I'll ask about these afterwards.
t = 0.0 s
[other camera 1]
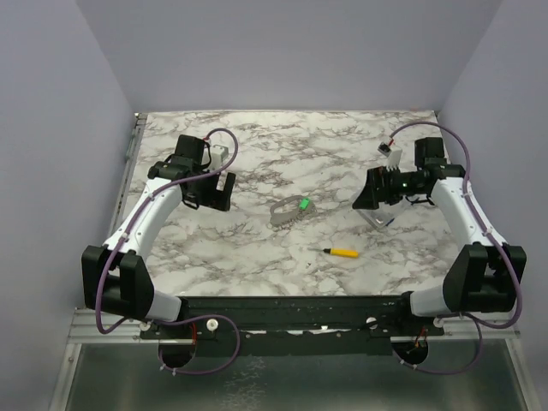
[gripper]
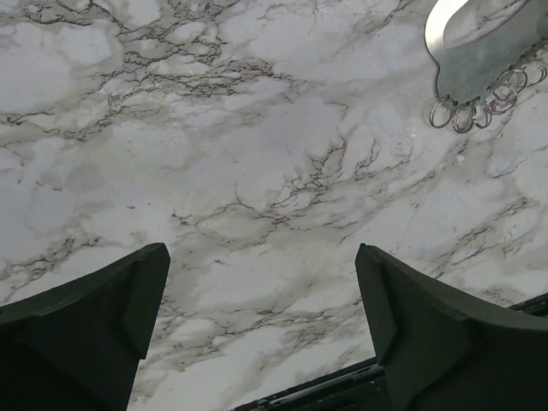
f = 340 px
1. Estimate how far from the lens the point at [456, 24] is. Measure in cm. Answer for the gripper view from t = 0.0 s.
23.9 centimetres
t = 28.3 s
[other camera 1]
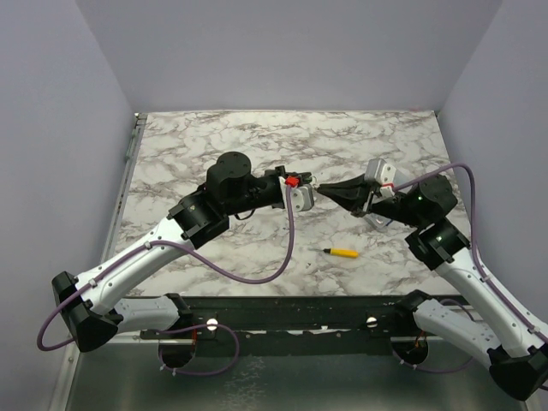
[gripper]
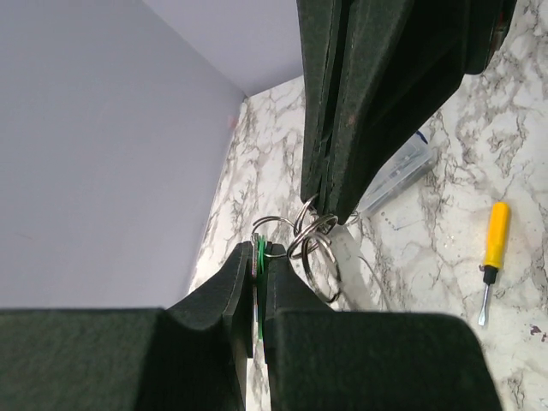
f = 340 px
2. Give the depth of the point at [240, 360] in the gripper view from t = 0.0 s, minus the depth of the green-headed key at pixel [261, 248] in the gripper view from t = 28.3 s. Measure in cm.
19.9 centimetres
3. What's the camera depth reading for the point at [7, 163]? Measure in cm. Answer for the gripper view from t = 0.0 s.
24.2 centimetres
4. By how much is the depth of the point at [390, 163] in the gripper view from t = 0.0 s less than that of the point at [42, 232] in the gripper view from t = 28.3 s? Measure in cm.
27.9 centimetres
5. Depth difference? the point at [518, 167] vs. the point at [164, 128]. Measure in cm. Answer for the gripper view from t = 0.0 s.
4.1 centimetres
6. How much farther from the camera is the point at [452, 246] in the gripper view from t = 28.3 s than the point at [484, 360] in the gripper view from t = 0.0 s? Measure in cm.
36.9 centimetres
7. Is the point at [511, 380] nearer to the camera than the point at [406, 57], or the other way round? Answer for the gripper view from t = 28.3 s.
the point at [406, 57]
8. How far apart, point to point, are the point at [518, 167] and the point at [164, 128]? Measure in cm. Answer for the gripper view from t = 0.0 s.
29.5 centimetres
